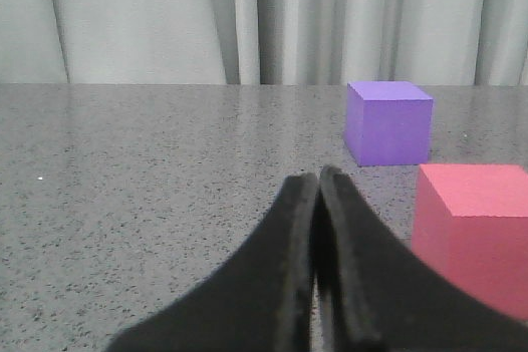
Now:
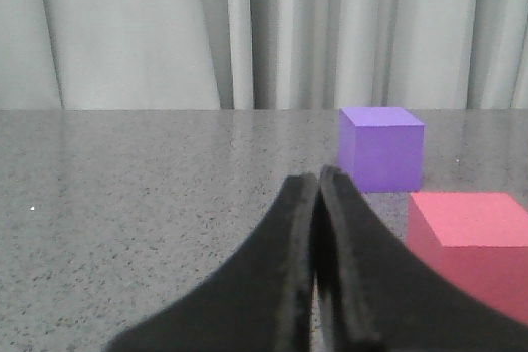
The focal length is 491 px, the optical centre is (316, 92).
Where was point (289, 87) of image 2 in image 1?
[296, 62]
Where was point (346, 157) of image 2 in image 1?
[354, 131]
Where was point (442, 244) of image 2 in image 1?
[452, 214]
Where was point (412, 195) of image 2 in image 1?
[421, 166]
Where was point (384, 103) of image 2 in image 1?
[392, 76]
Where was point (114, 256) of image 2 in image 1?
[123, 225]
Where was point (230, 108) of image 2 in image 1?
[236, 83]
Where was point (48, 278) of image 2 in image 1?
[57, 245]
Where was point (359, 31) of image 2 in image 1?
[367, 6]
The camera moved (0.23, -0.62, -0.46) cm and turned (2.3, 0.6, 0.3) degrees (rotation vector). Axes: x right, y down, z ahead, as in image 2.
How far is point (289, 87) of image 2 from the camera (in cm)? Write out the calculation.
In image 1: (296, 62)
Lens distortion: small
With the camera's turn undone = (296, 62) rotated by (-2.3, -0.6, -0.3) degrees = (291, 82)
Disparity in y = 82 − 87 = -5 px, too small to triangulate
Depth ≈ 67.3 cm
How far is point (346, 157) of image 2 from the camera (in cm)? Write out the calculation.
In image 1: (354, 131)
Lens distortion: small
With the camera's turn undone = (354, 131) rotated by (-2.3, -0.6, -0.3) degrees = (349, 151)
Disparity in y = 151 − 157 = -6 px, too small to triangulate
Depth ≈ 44.1 cm
